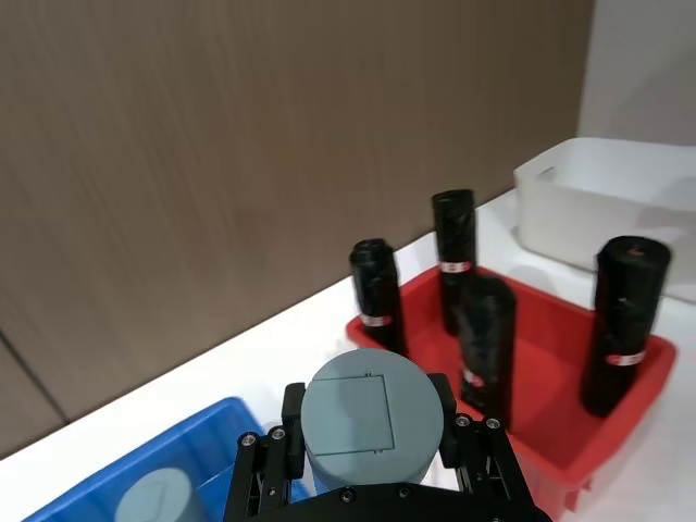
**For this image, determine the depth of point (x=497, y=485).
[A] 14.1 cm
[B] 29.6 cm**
A

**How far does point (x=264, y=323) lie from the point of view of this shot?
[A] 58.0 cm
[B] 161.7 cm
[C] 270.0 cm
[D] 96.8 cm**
A

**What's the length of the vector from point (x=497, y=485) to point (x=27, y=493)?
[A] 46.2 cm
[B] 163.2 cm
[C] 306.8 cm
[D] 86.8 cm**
A

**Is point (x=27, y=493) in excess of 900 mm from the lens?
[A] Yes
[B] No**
B

